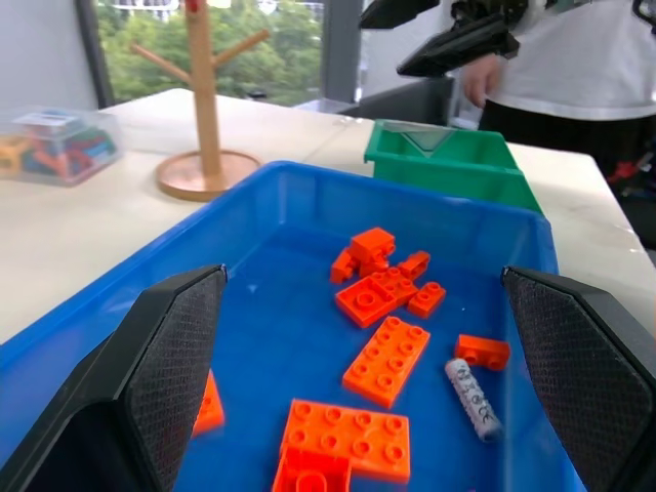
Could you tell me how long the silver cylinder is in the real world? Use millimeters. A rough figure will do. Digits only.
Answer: 47
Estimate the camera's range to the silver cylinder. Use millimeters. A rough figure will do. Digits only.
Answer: 217
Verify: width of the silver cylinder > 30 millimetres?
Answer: no
